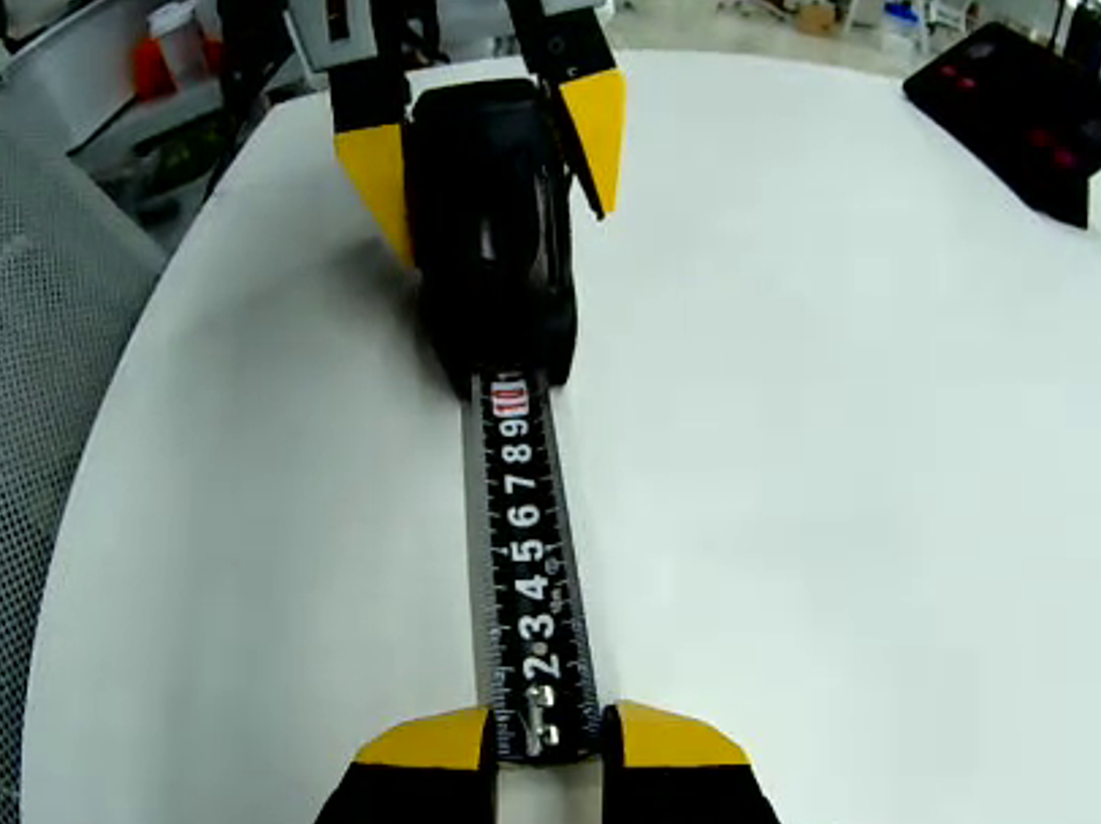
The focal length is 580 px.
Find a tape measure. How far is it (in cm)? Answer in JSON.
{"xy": [535, 654], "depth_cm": 12.3}
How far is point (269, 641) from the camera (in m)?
0.14
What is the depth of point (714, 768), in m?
0.08
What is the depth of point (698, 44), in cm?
256.9
